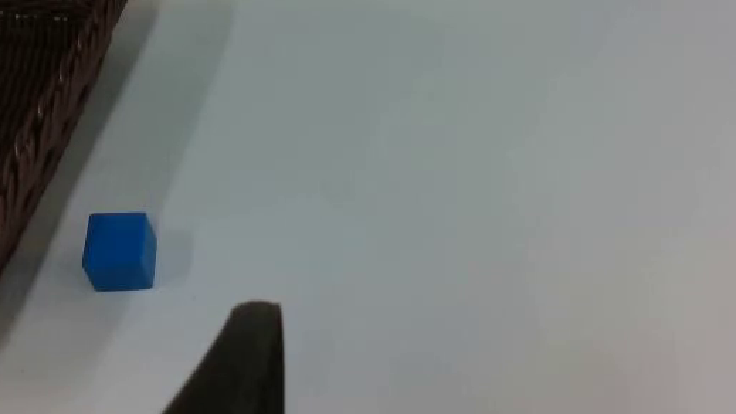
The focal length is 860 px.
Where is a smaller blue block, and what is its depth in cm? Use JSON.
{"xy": [118, 250], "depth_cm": 42.5}
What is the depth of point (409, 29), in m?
0.578
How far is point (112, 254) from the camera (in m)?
0.424
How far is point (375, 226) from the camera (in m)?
0.472
